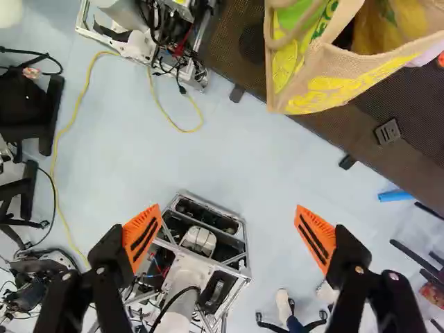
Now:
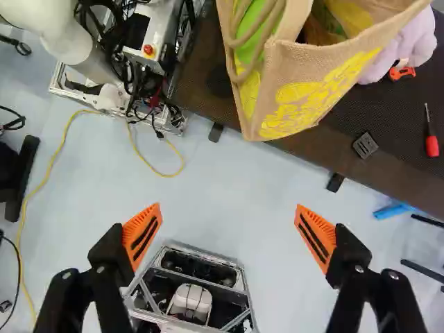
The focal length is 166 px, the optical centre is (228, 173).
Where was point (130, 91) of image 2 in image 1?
[156, 38]
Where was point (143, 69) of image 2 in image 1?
[171, 14]
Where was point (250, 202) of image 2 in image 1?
[261, 167]
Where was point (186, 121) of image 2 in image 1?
[209, 75]
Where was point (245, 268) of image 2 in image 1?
[247, 222]
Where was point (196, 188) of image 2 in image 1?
[212, 147]
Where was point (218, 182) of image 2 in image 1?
[234, 143]
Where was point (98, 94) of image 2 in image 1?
[126, 41]
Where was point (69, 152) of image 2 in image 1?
[92, 95]
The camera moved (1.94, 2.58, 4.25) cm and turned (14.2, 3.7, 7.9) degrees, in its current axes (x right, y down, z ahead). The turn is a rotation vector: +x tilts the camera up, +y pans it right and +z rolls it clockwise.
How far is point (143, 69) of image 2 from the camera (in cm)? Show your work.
In image 1: (171, 14)
Lens distortion: too large to triangulate
Estimated depth ≈ 59.6 cm
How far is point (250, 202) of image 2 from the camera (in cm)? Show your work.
In image 1: (261, 167)
Lens distortion: small
With the camera's turn undone = (261, 167) rotated by (-14.2, -3.7, -7.9) degrees = (252, 205)
Disparity in y = 205 - 202 = 3 px, too small to triangulate
Estimated depth ≈ 111.1 cm
